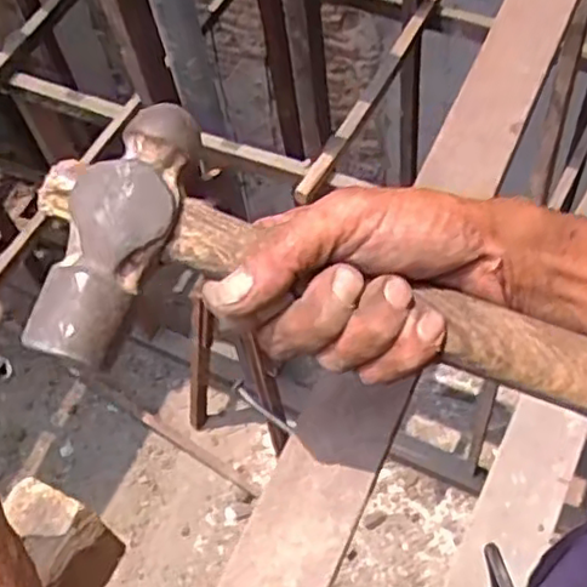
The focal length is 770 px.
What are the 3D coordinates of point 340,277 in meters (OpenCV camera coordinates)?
(0.019, -0.007, 0.308)

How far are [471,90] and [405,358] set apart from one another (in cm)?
28.1

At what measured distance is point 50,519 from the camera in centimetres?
39.2

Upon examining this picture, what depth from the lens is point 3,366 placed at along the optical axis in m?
0.320

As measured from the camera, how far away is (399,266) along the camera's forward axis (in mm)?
307

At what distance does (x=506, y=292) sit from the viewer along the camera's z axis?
13.15 inches

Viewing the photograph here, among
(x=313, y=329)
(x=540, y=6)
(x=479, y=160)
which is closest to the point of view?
(x=313, y=329)

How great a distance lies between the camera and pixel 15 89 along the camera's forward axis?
7.946 feet

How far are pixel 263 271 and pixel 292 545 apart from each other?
0.155m

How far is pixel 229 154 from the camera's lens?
7.386ft

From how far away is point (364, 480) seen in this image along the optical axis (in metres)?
0.393

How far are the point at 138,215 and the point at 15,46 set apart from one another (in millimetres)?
2172

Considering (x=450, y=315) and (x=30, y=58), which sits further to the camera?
(x=30, y=58)

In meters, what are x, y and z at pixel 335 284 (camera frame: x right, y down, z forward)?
(0.017, -0.004, 0.306)

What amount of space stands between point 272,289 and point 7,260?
1872 millimetres

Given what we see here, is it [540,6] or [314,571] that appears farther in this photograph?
[540,6]

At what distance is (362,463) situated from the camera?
0.400 meters

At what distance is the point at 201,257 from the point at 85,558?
0.182m

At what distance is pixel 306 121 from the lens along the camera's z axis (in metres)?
2.023

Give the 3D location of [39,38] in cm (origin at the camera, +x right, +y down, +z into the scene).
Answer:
(-80.7, -81.2, 246.7)

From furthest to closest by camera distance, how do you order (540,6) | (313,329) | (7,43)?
(7,43) > (540,6) > (313,329)

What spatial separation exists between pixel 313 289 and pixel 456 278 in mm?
63

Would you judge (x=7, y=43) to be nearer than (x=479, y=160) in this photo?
No
